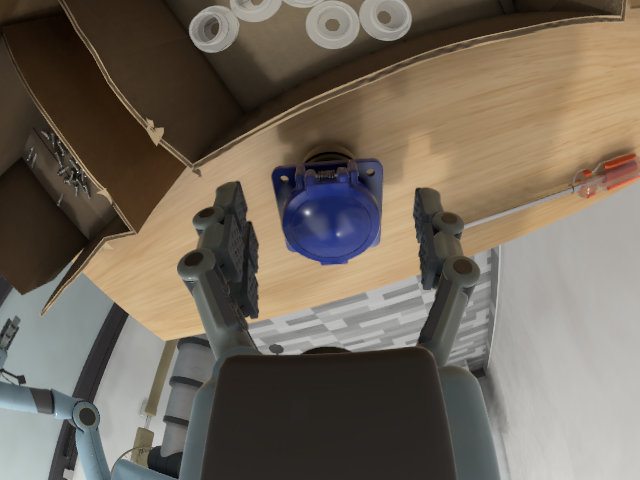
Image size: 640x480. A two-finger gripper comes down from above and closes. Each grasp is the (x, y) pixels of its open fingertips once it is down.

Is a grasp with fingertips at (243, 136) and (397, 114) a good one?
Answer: No

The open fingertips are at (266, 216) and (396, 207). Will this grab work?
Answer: Yes

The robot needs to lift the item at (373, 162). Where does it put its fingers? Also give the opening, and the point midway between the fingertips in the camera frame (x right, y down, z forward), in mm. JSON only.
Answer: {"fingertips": [[262, 200], [397, 194]], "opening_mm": 81, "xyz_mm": [6, -25, 161]}

